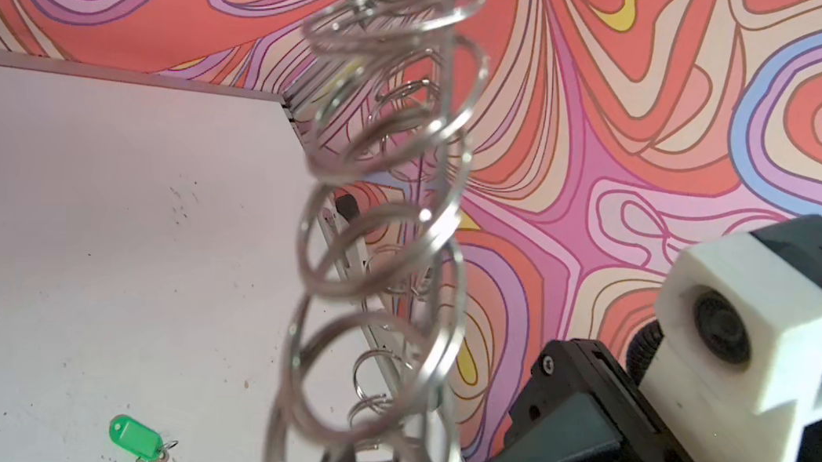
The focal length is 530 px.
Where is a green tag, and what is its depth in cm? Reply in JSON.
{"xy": [134, 437], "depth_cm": 45.1}
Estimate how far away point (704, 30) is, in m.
0.685
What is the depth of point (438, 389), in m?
0.081
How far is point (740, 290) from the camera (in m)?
0.129
